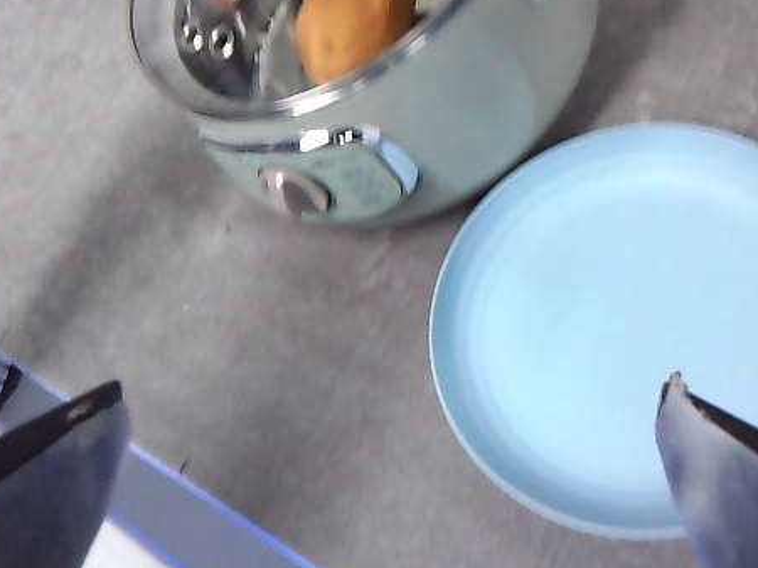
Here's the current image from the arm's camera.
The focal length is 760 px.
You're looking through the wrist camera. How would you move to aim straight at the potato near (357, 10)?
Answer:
0.8 in left, then 1.9 in up
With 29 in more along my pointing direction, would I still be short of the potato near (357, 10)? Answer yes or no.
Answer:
no
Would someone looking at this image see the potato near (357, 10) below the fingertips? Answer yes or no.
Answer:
no
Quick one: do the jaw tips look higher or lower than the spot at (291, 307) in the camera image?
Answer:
lower
